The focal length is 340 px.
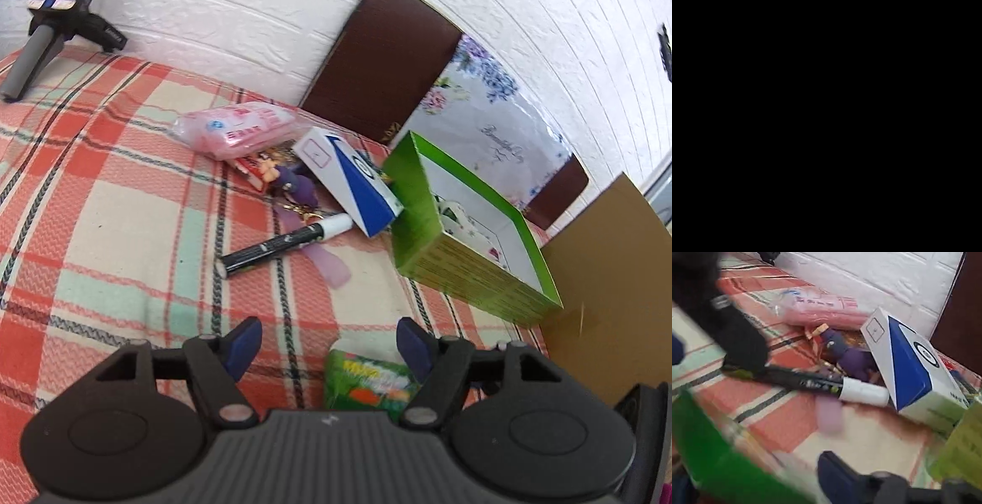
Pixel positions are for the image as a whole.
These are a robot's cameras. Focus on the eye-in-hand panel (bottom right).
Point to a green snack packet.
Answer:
(740, 463)

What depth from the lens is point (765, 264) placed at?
57.6cm

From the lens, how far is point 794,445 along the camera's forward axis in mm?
216

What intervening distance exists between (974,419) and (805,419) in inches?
4.73

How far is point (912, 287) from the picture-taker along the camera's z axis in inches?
20.13

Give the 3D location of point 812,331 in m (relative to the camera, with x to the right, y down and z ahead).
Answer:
(-0.014, -0.048, 0.343)

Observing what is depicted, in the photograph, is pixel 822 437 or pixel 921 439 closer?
pixel 822 437

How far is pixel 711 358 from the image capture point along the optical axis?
0.268 meters

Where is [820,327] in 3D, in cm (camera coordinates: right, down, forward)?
(-0.6, -4.9, 32.3)

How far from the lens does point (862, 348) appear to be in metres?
0.347

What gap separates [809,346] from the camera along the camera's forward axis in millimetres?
350

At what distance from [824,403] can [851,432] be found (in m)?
0.034

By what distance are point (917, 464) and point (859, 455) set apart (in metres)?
0.047

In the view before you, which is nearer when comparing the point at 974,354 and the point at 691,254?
the point at 691,254

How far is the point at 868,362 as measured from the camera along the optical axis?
0.307 metres

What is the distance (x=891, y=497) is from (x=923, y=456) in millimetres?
176

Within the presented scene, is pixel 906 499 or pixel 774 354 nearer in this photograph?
pixel 906 499

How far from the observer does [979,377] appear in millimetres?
463
